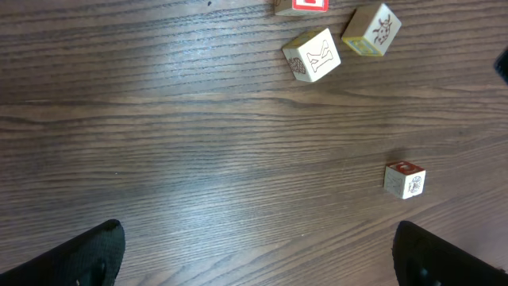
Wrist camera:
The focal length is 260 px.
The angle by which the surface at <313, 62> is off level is 4 degrees.
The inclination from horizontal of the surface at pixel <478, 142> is 0 degrees.
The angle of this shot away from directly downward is 27 degrees.
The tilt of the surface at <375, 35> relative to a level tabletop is 1 degree.
